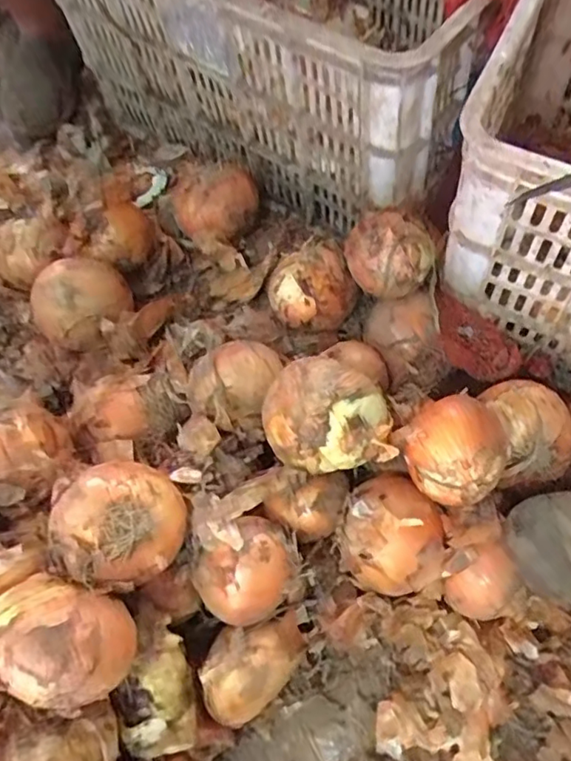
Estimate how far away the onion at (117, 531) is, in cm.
46.6
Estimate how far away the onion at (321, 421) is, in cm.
51.7
